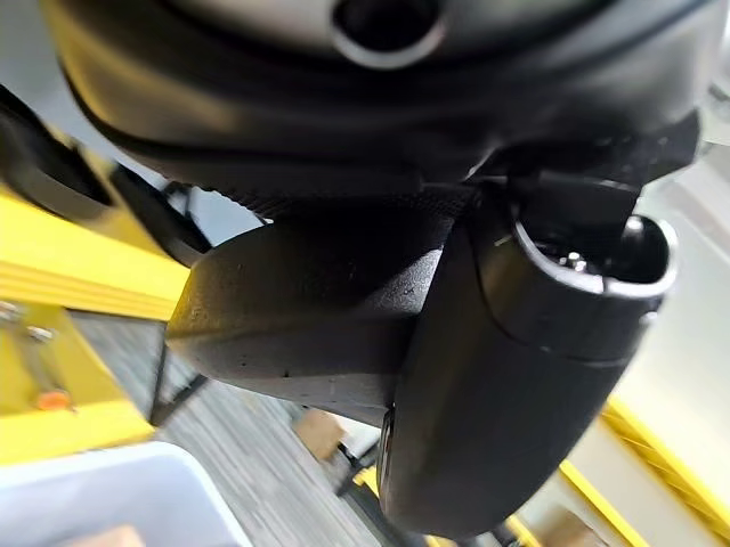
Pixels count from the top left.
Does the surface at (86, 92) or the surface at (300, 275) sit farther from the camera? the surface at (300, 275)
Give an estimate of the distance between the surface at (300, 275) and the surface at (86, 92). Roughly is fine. 7cm
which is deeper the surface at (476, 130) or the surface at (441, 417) the surface at (441, 417)
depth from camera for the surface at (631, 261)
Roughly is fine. 8cm
